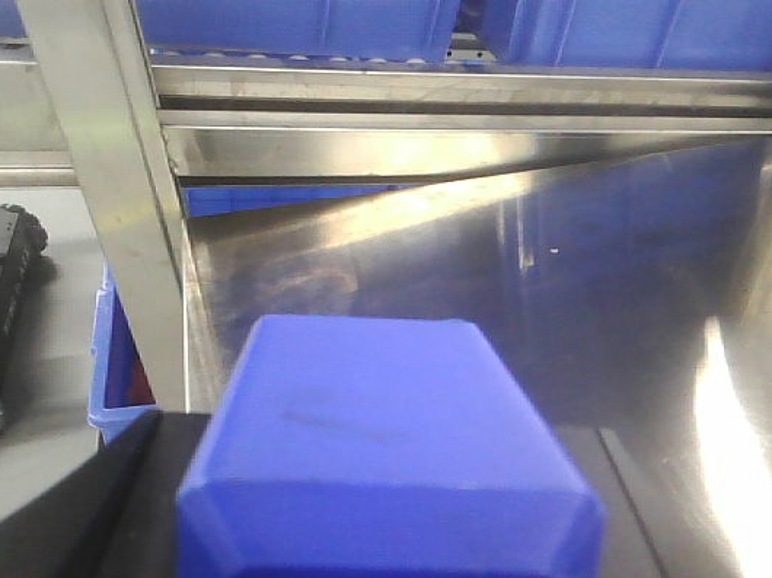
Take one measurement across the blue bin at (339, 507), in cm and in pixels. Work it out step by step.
True span ~ 4.1 cm
Edge pixels: (178, 507), (602, 507)
Span in pixels = 602 - 178 = 424 px
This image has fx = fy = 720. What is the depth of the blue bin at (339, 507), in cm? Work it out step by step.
Distance from the camera = focal length * true span / span in pixels = 720 * 4.1 / 424 = 7.0 cm
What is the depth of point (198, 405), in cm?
40.3
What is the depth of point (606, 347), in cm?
42.3
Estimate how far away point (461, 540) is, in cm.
7.1
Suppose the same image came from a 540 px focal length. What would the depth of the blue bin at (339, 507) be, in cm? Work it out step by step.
Distance from the camera = focal length * true span / span in pixels = 540 * 4.1 / 424 = 5.2 cm
